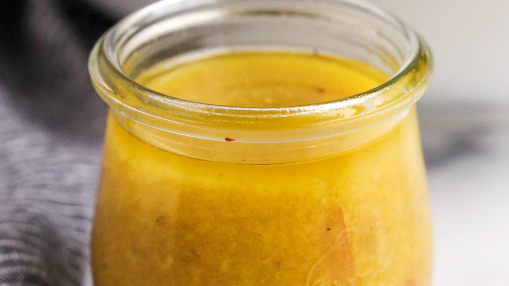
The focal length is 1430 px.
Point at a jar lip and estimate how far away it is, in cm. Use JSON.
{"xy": [245, 115], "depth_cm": 25.8}
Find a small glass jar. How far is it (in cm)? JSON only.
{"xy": [260, 220], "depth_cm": 26.4}
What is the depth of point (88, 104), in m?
0.410
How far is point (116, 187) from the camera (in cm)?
28.0
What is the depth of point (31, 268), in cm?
31.2
